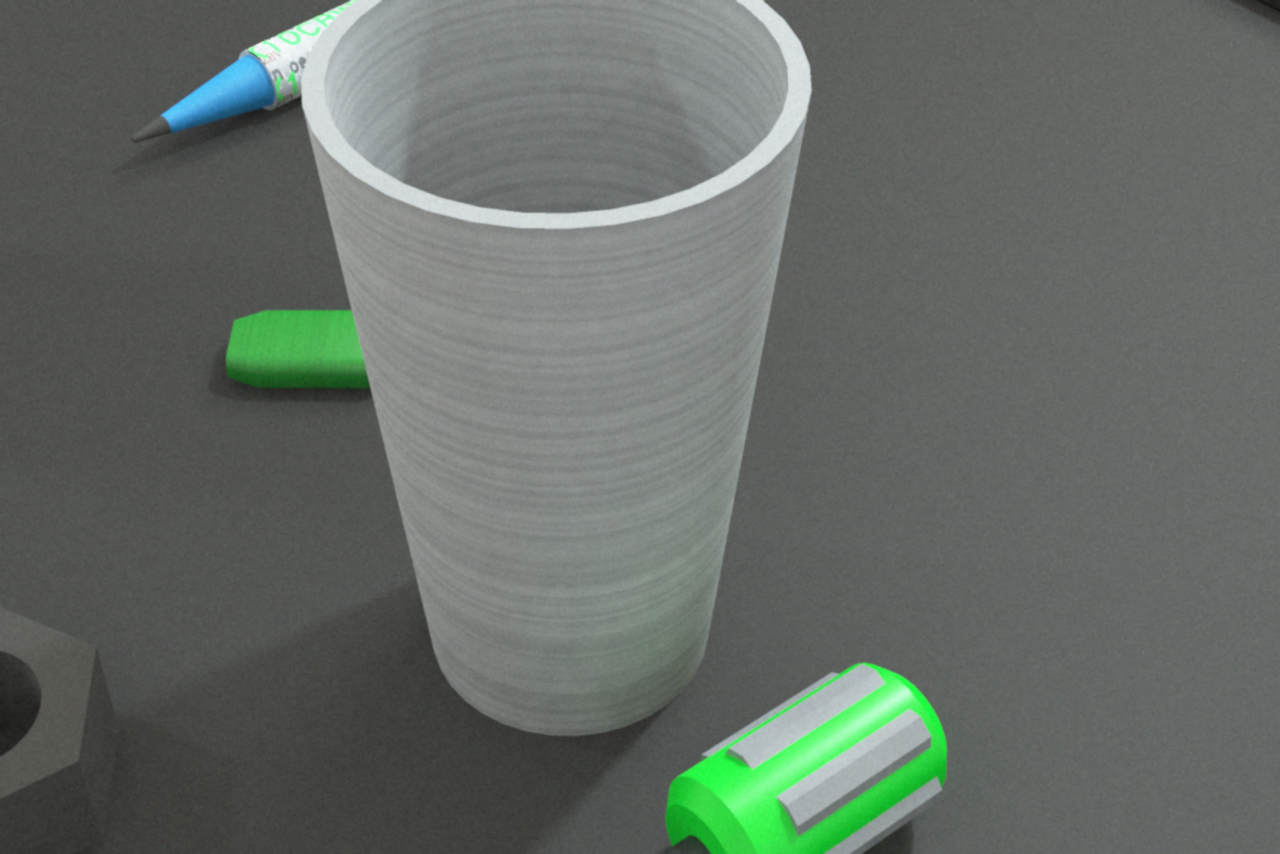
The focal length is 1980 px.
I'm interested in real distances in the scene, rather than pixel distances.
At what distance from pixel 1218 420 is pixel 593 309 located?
17.5cm

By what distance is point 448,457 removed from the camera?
0.28m

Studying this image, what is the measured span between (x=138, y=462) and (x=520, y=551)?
11.2 centimetres

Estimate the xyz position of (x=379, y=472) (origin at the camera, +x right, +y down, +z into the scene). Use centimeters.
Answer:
(-4.8, 0.8, 36.7)

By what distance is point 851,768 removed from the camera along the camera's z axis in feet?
0.95

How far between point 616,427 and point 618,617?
0.04 m

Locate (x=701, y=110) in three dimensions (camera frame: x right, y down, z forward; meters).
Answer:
(0.009, -0.047, 0.292)

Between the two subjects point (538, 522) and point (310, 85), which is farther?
point (538, 522)

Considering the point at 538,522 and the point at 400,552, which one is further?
the point at 400,552

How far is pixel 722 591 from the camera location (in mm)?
346

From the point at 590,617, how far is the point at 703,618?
28 millimetres

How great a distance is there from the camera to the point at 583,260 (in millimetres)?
243

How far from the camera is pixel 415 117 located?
291 millimetres

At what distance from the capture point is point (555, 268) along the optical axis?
0.800 ft

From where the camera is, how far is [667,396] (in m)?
0.27

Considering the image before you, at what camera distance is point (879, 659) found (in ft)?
1.10

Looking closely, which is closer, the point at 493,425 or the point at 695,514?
the point at 493,425

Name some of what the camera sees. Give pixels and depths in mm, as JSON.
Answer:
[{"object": "cup", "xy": [561, 327], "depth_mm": 252}]
